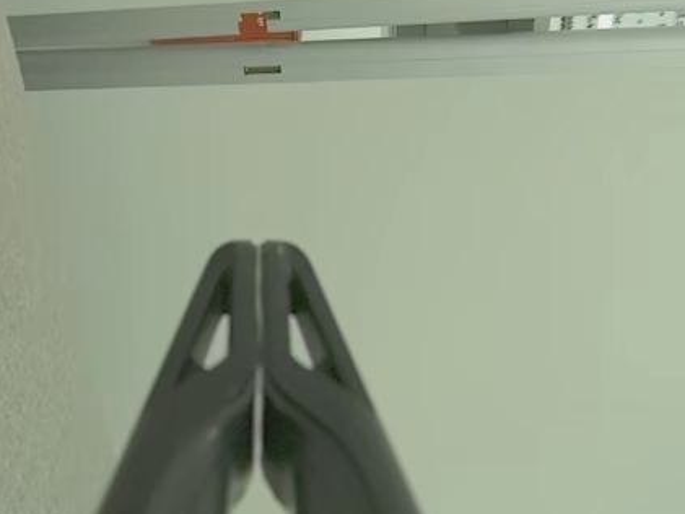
direct distance pixel <583, 384>–pixel <518, 511> (centimetres) = 24.4
front-most of pixel <583, 384>, pixel <438, 152> = pixel <438, 152>
pixel <122, 246> camera distance (centimetres) = 84.7
camera-to-pixel <518, 511> distance (centimetres) = 114.1
camera-to-pixel <513, 148> distance (centimetres) = 81.0
distance camera to pixel <586, 303> (centimetres) = 93.1
line length pixel <438, 152> to pixel <586, 303> (centimetres) = 26.5
camera-to-pixel <597, 100> distance (centimetres) = 78.4
